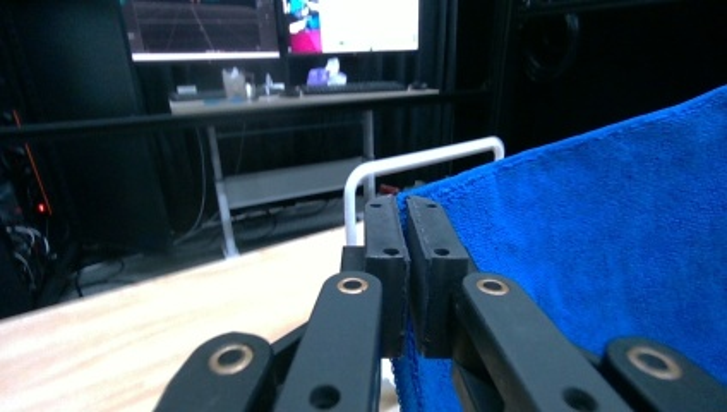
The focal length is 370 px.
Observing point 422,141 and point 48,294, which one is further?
point 422,141

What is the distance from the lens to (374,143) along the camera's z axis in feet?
7.860

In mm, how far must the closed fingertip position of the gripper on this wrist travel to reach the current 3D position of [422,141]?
2494

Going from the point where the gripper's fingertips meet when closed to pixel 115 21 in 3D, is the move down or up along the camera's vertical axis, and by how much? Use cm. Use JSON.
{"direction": "up", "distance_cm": 61.1}

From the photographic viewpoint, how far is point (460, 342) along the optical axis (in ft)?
0.246

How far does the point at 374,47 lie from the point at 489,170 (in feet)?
5.502

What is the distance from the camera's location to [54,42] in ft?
4.423

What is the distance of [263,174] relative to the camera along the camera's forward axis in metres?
1.737

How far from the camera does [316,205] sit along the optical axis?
230.3cm

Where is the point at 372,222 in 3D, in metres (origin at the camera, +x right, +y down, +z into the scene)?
(0.002, 0.004, 0.096)

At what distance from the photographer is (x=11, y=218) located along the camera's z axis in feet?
4.623

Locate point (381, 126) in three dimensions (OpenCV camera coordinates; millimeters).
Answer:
(111, -512, 2377)

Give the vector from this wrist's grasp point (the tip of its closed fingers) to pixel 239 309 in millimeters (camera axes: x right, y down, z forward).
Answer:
(-150, 108, 303)

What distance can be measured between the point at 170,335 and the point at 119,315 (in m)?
0.081

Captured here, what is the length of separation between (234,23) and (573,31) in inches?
49.53

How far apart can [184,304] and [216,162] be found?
1.237 metres

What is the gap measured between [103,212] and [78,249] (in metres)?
0.271

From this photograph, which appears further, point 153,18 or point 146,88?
point 146,88

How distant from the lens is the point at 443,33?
7.848 feet

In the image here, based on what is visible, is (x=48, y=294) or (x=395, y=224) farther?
(x=48, y=294)

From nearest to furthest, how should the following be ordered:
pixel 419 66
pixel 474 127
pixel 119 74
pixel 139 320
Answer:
1. pixel 139 320
2. pixel 119 74
3. pixel 474 127
4. pixel 419 66

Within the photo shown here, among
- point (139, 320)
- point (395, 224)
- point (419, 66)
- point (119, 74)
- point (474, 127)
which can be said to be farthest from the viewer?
point (419, 66)

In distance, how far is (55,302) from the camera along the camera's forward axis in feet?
4.387

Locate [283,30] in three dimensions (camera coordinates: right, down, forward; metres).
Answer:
(-0.340, -0.747, 1.572)

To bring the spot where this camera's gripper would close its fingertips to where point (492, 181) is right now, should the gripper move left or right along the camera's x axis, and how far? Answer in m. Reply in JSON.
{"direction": "right", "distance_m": 0.045}

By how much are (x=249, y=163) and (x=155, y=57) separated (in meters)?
0.754

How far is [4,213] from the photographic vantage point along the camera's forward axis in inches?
54.35
